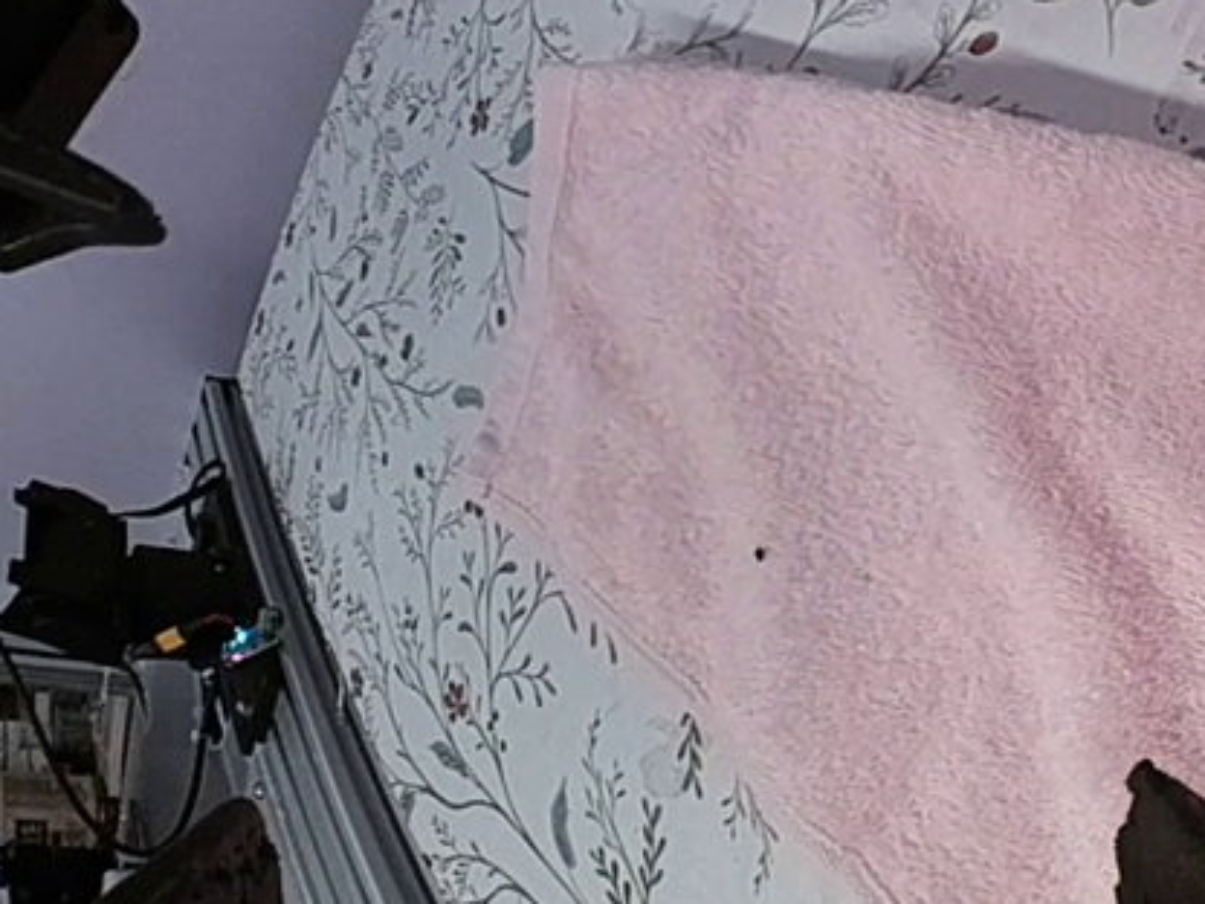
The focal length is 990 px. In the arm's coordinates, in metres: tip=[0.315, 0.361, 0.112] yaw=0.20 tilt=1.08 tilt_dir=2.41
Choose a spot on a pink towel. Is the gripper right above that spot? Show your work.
Pink towel: pixel (1009, 459)
Spot straight below the gripper: (1101, 765)
Offset right in the image ≈ -0.013 m
Offset up in the image ≈ 0.058 m
Image right, in the arm's axes = (cos(yaw), sin(yaw)) = (cos(0.20), sin(0.20)) = (0.980, 0.199)
Image up, in the arm's axes = (-sin(yaw), cos(yaw)) = (-0.199, 0.980)
Move = offset right × image right + offset up × image up = -0.013 × (0.980, 0.199) + 0.058 × (-0.199, 0.980) = (-0.024, 0.054) m
New position = tip + move = (0.315, 0.361) + (-0.024, 0.054) = (0.291, 0.415) m
Distance to move = √((-0.024)² + 0.054²) = 0.059 m
Lined up (within 0.02 m)? 0.059 ≥ 0.02, so no
